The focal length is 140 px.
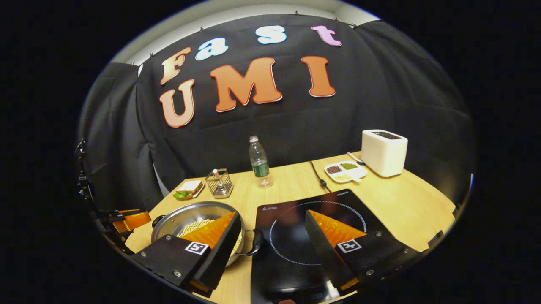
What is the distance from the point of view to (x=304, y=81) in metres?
0.67

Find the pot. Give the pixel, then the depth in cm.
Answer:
(190,215), 33.9 cm

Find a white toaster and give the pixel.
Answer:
[383,156]

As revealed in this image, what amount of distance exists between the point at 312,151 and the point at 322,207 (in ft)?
1.88

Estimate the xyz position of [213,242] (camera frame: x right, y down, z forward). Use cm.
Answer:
(-4.7, 7.9, 8.0)

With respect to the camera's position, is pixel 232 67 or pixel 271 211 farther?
pixel 232 67

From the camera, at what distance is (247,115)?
73.7 cm

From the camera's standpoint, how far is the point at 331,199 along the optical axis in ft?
1.07

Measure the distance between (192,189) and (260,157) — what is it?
368 mm

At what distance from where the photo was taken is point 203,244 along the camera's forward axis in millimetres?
70

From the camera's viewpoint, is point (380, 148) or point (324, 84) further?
point (324, 84)

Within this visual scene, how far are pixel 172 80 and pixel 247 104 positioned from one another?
0.62 m

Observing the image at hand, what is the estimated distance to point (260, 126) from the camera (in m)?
0.76

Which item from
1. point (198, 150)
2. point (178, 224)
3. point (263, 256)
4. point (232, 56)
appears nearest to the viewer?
point (263, 256)

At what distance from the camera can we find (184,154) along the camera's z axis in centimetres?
82.3

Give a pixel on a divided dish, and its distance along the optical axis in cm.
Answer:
[344,170], 53.0 cm

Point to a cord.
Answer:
(321, 180)

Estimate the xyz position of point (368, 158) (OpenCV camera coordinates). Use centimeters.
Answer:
(44.9, 1.3, 51.3)

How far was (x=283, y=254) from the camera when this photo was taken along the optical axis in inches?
7.51

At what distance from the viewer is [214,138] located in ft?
2.57

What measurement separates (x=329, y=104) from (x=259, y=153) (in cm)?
56.3

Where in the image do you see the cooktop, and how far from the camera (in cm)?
(292,236), 23.5 cm
